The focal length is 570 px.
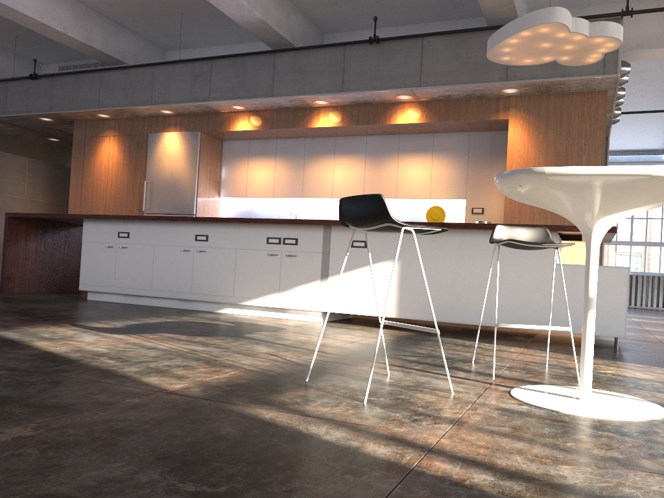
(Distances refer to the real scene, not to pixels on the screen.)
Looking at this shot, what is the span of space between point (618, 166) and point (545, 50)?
3.70 metres

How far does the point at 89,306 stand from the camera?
5.73 metres

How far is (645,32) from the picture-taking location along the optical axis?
6.89 meters

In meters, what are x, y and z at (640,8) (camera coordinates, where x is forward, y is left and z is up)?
(6.92, -3.42, 3.05)

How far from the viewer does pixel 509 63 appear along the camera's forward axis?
5.72 metres

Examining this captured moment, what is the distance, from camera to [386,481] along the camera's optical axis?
1.39 meters

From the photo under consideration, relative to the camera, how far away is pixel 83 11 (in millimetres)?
7981

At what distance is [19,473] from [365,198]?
5.08 feet

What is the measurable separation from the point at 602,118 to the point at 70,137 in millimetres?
9275

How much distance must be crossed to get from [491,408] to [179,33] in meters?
8.32

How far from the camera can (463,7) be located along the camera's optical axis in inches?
291

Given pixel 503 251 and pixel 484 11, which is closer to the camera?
pixel 503 251

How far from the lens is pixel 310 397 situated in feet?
7.38

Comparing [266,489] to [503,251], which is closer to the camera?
[266,489]

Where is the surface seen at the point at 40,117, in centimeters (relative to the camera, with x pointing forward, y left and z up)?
(936, 515, 236)

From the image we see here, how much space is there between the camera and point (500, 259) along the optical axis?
481cm

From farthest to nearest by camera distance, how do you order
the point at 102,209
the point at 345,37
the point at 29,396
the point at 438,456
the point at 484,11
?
the point at 102,209
the point at 345,37
the point at 484,11
the point at 29,396
the point at 438,456

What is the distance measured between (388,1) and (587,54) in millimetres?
2986

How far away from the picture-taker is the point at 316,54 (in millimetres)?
7338

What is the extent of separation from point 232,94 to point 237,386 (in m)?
6.20

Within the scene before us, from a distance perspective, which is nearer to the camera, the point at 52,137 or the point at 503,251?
the point at 503,251

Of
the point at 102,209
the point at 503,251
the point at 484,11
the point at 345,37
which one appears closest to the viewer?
the point at 503,251

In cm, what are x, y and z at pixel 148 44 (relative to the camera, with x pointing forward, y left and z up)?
(916, 332, 347)
